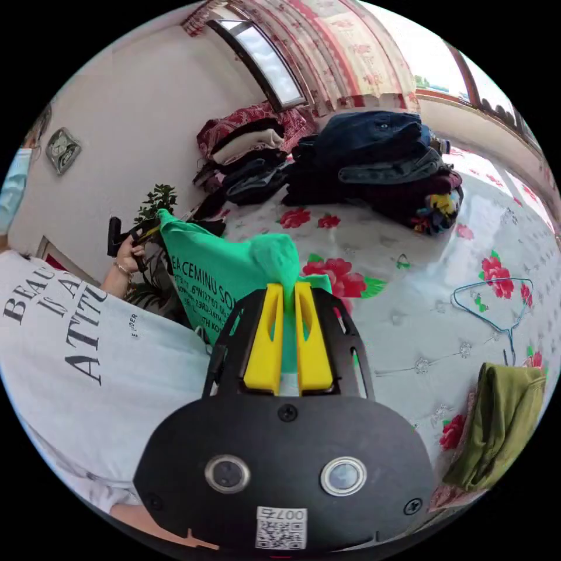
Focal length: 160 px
Measured from the camera, is the surface at (203, 164) farther than the surface at (236, 401)?
=> Yep
Which is farther from the spot the photo was taken from, the surface at (222, 165) or the surface at (369, 186)?
=> The surface at (222, 165)
So how far away from us is the surface at (169, 302) in this picture? A rough figure will do.
=> Approx. 1467 millimetres
Hey, which is nearer the camera, the surface at (199, 406) or the surface at (398, 256)?
=> The surface at (199, 406)
